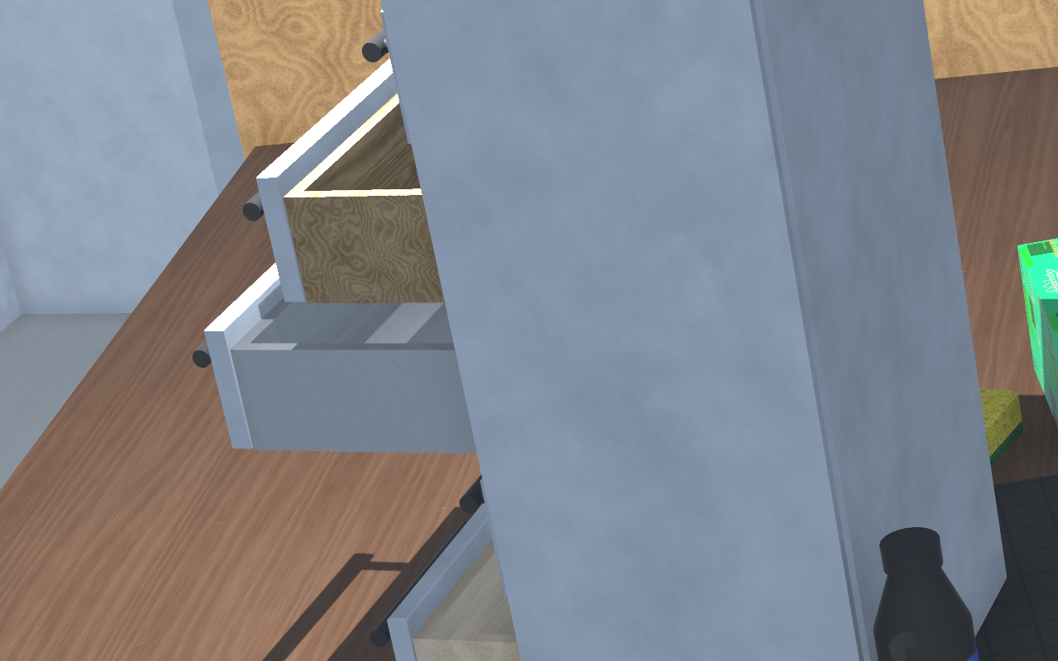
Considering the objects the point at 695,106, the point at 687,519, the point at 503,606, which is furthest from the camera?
the point at 503,606

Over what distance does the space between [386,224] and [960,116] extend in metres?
0.980

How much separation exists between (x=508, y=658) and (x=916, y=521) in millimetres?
232

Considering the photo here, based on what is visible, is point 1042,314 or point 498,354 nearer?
point 498,354

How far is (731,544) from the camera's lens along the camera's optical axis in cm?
170.7

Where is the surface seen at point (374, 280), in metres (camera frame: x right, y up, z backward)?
(-0.080, 0.026, -1.745)

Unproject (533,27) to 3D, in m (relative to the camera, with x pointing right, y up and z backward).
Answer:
(0.002, 0.146, -1.619)

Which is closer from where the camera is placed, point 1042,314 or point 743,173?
point 743,173

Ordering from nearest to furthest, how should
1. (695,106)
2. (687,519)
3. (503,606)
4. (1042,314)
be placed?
(695,106), (687,519), (503,606), (1042,314)

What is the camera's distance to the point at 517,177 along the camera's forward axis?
166.0 cm

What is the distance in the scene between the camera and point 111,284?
16.830ft

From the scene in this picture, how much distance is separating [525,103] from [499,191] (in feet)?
0.169

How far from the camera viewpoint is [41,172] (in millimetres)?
5086

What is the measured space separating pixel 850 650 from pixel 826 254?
20.7cm

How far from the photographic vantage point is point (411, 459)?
222.6cm

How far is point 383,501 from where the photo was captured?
217.5 cm

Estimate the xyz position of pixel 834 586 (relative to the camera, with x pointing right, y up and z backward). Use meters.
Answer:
(0.154, -0.129, -1.694)

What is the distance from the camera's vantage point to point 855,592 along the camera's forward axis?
1698 mm

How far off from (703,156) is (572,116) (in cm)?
6.8

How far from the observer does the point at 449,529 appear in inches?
83.54

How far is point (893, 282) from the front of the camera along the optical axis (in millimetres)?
1747

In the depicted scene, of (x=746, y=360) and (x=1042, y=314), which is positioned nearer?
(x=746, y=360)

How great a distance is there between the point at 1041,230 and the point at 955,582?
1.936 ft
